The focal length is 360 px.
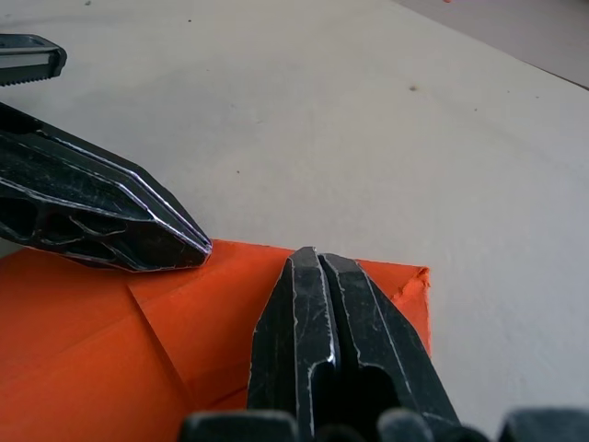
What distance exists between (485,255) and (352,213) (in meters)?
0.045

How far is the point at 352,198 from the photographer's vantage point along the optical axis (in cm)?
12.9

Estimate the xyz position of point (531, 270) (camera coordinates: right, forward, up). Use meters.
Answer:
(0.075, 0.112, -0.016)

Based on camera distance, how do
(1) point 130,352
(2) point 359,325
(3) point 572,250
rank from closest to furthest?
(2) point 359,325
(1) point 130,352
(3) point 572,250

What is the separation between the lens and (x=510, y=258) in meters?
0.115

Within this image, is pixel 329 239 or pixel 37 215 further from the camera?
pixel 329 239

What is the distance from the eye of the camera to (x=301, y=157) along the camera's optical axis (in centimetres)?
14.1

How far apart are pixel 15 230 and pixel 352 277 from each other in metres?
0.078

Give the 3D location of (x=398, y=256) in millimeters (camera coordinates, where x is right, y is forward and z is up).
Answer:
(33, 113, -11)

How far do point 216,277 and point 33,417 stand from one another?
53 mm

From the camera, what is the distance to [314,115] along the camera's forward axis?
6.09 inches

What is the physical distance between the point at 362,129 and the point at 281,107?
36 millimetres

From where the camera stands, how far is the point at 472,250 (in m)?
0.116

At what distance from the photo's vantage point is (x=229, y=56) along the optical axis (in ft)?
0.561

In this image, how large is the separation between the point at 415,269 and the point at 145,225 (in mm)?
76

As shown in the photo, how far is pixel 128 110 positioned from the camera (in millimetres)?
147

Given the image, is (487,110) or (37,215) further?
(487,110)

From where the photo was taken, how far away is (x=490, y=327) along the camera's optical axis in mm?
100

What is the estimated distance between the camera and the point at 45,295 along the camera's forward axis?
0.097 m

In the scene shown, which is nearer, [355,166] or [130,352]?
[130,352]

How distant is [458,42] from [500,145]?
0.074m

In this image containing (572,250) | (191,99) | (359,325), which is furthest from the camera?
(191,99)

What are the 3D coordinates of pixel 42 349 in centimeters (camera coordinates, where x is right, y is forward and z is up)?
(-6.4, 9.0, -3.3)
